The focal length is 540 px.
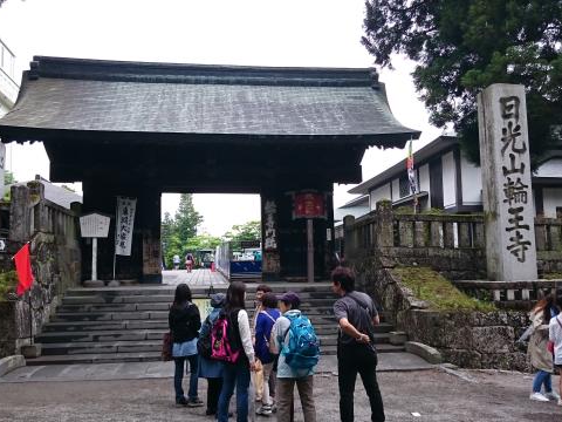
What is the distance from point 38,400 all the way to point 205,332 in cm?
316

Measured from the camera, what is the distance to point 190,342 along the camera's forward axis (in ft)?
23.1

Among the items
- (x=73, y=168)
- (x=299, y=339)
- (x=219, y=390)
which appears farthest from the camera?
(x=73, y=168)

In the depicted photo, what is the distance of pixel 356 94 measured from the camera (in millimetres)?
18461

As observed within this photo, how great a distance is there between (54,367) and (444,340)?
23.4 ft

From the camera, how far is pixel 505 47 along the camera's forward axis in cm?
1423

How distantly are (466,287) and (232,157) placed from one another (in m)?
7.68

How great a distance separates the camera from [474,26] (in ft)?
46.4

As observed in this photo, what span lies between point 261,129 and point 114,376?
7.90 meters

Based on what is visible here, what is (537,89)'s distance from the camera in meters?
13.4

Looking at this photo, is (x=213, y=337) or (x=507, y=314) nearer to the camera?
(x=213, y=337)

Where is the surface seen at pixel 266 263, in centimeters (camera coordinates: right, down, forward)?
(-44, 157, 1618)

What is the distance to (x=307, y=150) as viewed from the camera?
53.2 ft

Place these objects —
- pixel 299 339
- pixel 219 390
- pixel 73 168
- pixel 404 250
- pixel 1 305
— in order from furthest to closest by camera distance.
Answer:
pixel 73 168 > pixel 404 250 > pixel 1 305 > pixel 219 390 > pixel 299 339

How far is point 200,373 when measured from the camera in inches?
238

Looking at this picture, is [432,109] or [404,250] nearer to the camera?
[404,250]

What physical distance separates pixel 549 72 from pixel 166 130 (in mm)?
9475

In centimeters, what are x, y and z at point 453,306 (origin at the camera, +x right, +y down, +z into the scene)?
(333, 184, 1046)

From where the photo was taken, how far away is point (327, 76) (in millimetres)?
19239

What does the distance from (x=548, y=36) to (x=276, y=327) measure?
493 inches

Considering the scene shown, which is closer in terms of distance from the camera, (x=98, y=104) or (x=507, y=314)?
(x=507, y=314)

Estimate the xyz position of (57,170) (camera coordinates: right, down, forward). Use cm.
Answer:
(-631, -114, 1510)

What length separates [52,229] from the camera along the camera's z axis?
12451mm
